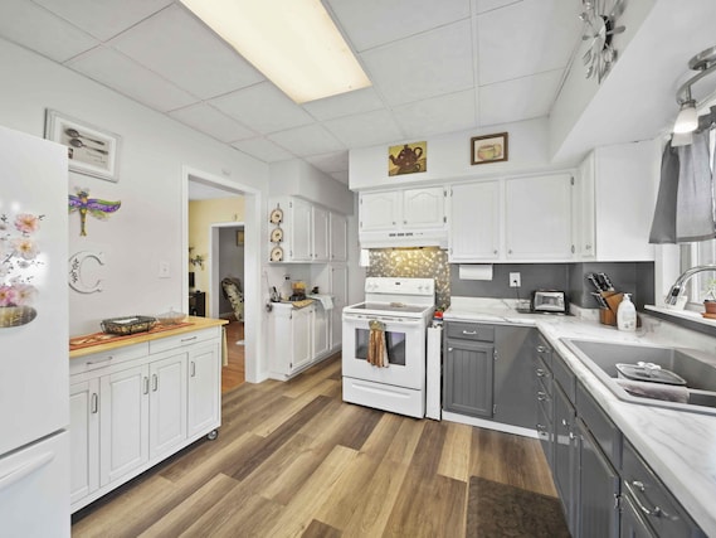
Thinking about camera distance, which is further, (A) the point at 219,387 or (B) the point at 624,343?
(A) the point at 219,387

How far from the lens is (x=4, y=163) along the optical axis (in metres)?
1.00

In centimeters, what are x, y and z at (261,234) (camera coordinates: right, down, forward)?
(-112, -39, 335)

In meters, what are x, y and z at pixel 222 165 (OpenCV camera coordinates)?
(-1.35, -1.02, 2.86)

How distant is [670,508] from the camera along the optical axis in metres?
0.68

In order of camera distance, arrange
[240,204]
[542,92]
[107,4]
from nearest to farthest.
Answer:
1. [107,4]
2. [542,92]
3. [240,204]

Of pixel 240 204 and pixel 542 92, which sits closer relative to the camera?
pixel 542 92

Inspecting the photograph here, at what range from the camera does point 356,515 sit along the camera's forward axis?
1.57 metres

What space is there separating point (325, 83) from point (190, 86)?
3.00 ft

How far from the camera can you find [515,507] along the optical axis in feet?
5.36

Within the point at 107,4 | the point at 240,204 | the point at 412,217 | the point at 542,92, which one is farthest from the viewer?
the point at 240,204

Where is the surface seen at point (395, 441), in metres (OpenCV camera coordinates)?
(0.28, 1.31, 2.24)

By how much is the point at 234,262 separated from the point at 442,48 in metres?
6.70

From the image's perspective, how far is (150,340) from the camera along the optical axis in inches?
69.6

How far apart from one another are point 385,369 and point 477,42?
2395mm

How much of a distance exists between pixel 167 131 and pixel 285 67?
1.19m

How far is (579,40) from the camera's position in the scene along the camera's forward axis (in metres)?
1.57

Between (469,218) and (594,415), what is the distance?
1.95 meters

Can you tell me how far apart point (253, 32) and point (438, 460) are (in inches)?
113

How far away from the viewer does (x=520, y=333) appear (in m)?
2.28

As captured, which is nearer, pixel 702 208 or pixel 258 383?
pixel 702 208

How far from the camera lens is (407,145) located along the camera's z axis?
113 inches

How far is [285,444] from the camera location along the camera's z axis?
7.13ft
